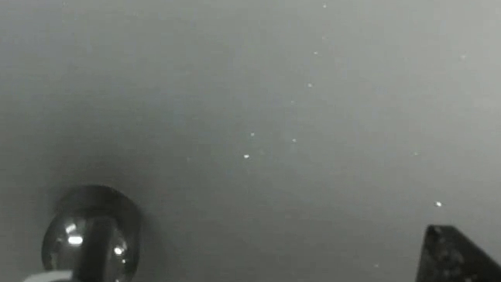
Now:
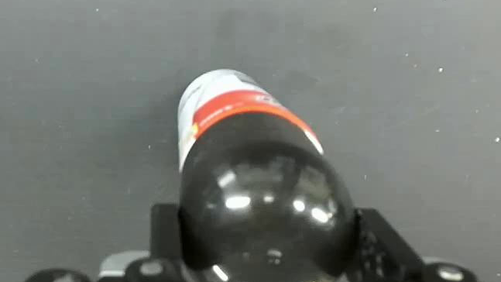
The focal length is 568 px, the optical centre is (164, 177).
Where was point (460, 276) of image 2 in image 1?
on the gripper
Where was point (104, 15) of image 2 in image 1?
out of view
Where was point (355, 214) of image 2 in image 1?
on the gripper
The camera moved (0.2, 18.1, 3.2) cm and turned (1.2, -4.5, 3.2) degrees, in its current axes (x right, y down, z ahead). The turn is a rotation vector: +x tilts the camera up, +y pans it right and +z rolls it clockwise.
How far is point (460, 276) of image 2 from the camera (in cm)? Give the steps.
In image 1: it moves with the camera, so can't triangulate
Depth ≈ 12.3 cm
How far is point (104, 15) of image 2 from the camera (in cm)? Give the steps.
In image 1: out of view, so can't triangulate
Depth ≈ 32.0 cm
